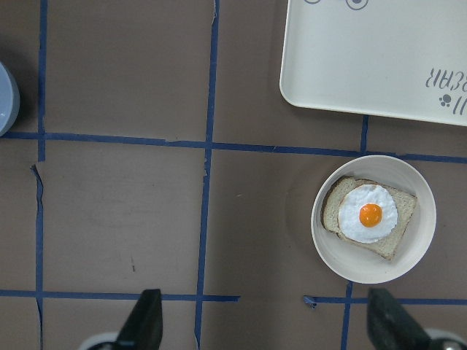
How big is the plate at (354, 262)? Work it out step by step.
Actual size ≈ 20.0 cm
Edges: (373, 155), (373, 283)
Size in the image = 283 - 155 = 128 px
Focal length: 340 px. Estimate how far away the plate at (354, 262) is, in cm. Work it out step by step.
Depth = focal length × actual size / size in the image = 340 × 20.0 / 128 = 53.1 cm
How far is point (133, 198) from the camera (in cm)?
50.7
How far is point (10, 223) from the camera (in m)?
0.50
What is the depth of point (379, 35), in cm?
51.4
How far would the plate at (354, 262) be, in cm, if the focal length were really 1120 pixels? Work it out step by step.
Depth = focal length × actual size / size in the image = 1120 × 20.0 / 128 = 175.0 cm
